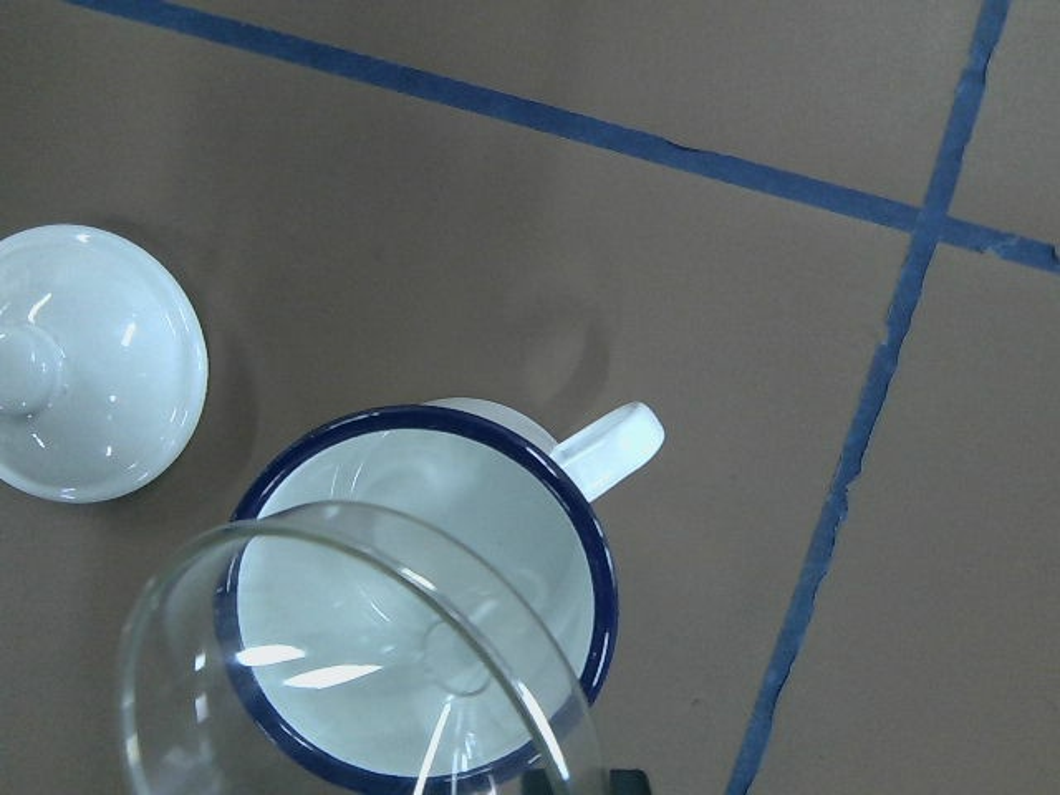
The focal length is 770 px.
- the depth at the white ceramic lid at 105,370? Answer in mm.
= 293
